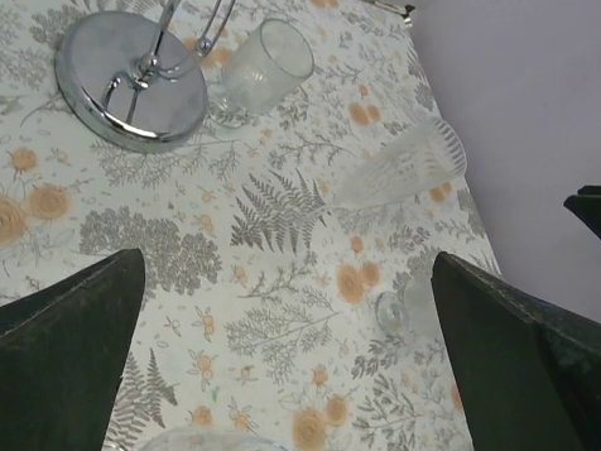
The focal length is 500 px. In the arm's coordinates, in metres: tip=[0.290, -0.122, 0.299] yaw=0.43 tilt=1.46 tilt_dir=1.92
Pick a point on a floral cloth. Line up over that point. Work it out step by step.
Floral cloth: at (259, 337)
Going straight down, the gripper lands at: (30, 394)
Gap right in the picture ≈ 0.184 m
Gap up in the picture ≈ 0.075 m
Picture right, in the arm's axes = (cos(yaw), sin(yaw)) = (cos(0.43), sin(0.43)) = (0.909, 0.417)
Picture up, in the arm's axes = (-sin(yaw), cos(yaw)) = (-0.417, 0.909)
Move = gap right · picture right + gap up · picture up = 0.184 · (0.909, 0.417) + 0.075 · (-0.417, 0.909) = (0.136, 0.145) m
Target = tip + move = (0.290, -0.122) + (0.136, 0.145) = (0.426, 0.023) m
Distance to move = √(0.136² + 0.145²) = 0.199 m
Lined up before moving (within 0.02 m)? 0.199 ≥ 0.02, so no
